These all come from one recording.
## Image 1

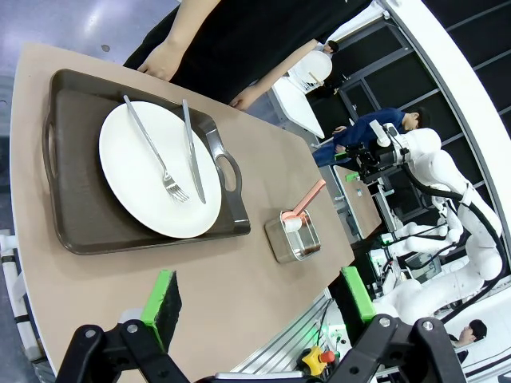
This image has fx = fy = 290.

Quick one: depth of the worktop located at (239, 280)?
53cm
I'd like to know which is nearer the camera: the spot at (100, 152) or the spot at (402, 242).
The spot at (100, 152)
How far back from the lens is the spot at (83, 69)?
41cm
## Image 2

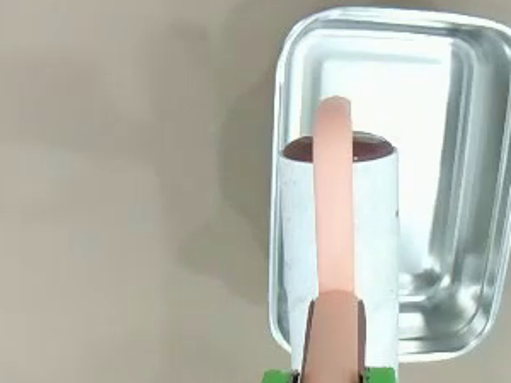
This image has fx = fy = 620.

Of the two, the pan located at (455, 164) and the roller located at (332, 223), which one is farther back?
The pan
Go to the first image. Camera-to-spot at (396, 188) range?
401cm
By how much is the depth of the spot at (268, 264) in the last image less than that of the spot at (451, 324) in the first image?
264cm
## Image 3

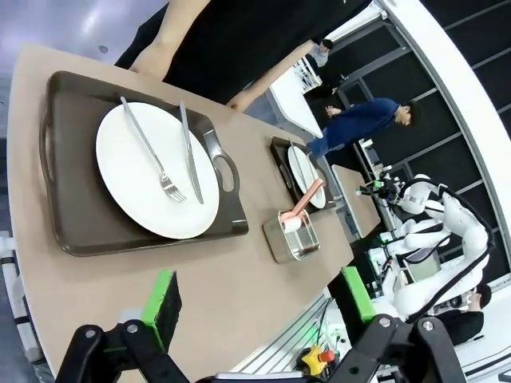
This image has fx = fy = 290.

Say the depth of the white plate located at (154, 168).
46cm
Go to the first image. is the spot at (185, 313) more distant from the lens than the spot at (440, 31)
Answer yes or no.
No
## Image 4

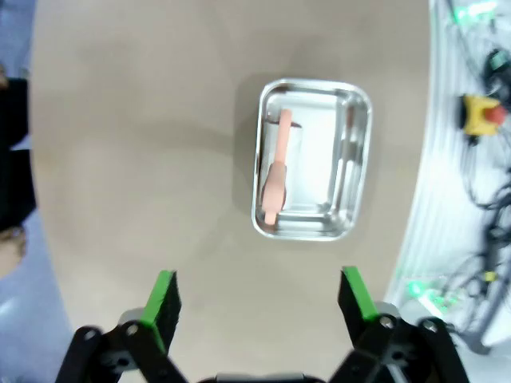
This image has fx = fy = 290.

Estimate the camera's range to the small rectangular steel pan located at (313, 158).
37cm
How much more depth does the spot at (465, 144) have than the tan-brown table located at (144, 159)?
15cm
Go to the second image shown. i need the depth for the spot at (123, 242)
36cm
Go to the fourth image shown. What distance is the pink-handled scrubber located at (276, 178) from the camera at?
30cm
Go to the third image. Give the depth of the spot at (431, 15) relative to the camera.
326cm
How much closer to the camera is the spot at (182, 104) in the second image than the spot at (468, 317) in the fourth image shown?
33cm
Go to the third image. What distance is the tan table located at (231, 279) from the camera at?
52cm
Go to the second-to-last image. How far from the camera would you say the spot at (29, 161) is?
29cm
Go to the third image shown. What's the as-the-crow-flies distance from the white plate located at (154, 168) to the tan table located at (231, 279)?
24cm
